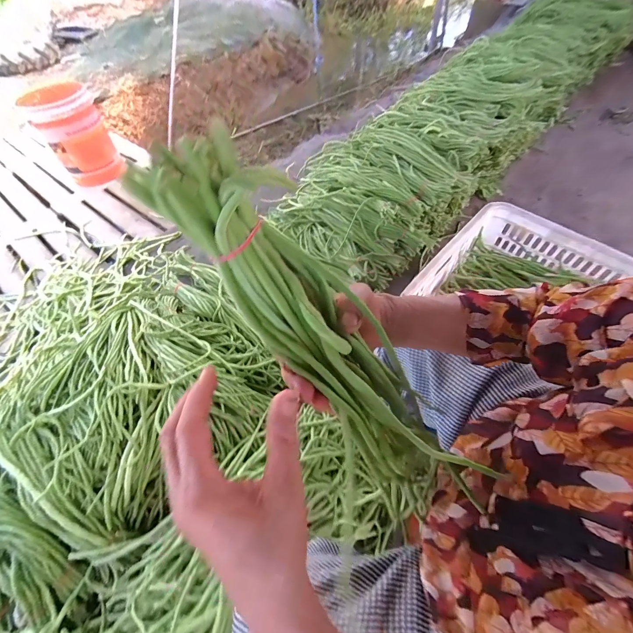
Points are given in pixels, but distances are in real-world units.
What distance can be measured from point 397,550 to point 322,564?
9.6 cm

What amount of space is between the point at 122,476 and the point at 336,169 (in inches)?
43.53

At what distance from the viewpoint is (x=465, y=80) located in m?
1.30

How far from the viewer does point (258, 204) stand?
1.32m

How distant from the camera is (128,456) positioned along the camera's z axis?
0.61 m

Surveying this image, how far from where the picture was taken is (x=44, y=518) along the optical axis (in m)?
0.62

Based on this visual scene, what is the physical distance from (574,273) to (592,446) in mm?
716

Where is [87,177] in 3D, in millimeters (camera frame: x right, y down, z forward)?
(-1145, -693, 1599)

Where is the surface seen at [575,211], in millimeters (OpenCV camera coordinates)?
(984, -397, 1213)

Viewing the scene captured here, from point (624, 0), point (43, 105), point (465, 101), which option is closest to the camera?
point (465, 101)

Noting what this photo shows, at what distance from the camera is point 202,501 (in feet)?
0.56

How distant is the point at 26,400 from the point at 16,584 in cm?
35.1

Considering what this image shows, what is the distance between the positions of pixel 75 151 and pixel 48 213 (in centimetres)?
32.6

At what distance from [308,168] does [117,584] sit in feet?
4.52

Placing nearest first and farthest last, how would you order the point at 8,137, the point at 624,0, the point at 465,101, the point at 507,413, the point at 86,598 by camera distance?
the point at 507,413 < the point at 86,598 < the point at 465,101 < the point at 624,0 < the point at 8,137

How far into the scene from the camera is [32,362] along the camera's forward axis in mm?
876

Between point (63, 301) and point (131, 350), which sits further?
point (63, 301)

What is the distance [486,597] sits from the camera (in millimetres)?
240

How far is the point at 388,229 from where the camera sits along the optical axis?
1032mm

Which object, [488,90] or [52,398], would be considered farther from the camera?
[488,90]

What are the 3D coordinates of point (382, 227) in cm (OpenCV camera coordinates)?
(21.5, -28.8, 103.3)

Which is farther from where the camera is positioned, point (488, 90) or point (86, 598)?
point (488, 90)

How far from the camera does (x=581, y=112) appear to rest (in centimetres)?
156.0
